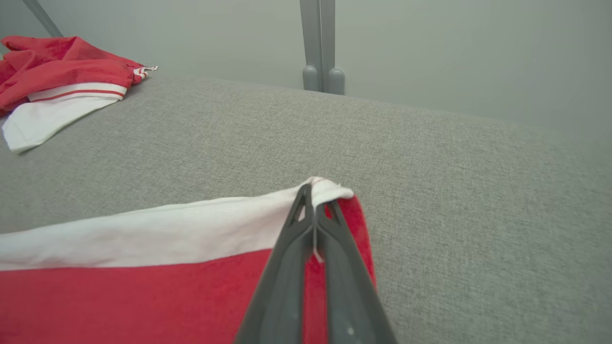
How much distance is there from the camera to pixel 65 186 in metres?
0.205

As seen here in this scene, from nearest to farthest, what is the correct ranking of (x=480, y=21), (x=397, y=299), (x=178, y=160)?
(x=397, y=299) → (x=178, y=160) → (x=480, y=21)

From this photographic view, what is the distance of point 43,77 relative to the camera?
28.8 centimetres

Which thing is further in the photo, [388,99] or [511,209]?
[388,99]

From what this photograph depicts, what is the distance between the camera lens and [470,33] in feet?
1.307

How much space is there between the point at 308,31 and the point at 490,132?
1.393 feet

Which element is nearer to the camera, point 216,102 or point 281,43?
point 216,102

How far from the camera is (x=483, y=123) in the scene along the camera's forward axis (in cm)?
23.1

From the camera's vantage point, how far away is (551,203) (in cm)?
16.1

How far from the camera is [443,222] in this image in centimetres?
15.7

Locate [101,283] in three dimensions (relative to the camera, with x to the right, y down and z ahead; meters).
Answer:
(-0.120, 0.065, 0.133)

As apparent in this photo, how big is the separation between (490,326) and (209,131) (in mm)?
257

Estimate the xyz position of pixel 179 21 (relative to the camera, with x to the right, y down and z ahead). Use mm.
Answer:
(-332, -395, 606)

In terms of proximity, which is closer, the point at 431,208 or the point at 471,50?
the point at 431,208

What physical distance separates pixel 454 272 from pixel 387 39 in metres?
0.457

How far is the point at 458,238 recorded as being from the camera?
15.0 centimetres

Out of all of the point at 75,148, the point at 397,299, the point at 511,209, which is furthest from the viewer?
the point at 75,148

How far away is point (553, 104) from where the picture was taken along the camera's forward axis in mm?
426

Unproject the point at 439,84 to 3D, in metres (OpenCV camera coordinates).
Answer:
(0.275, -0.180, 0.484)

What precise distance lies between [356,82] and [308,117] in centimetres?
36.5

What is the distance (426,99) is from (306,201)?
0.530 meters

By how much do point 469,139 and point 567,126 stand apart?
0.439 m

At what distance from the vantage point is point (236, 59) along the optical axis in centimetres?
63.1
